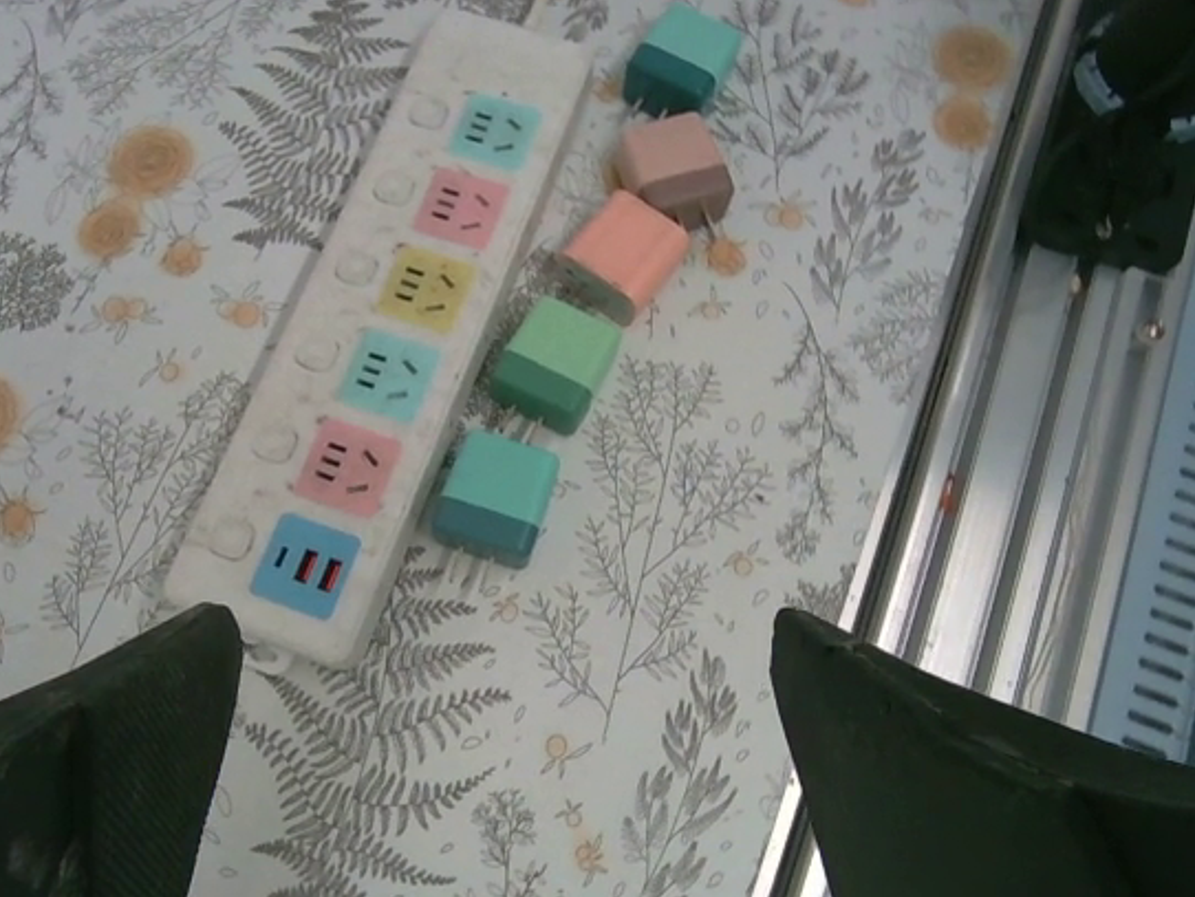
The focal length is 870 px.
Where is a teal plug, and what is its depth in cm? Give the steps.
Pixel: (675, 71)
Edge pixels: (643, 44), (720, 87)
Size in the image = √((720 − 643)² + (87 − 44)²) = 88 px
Actual size ≈ 4.1 cm
Distance = focal length × actual size / size in the image = 870 × 4.1 / 88 = 40.5 cm
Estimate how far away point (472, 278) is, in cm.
36.2
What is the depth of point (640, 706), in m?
0.346
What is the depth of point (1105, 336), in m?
0.388
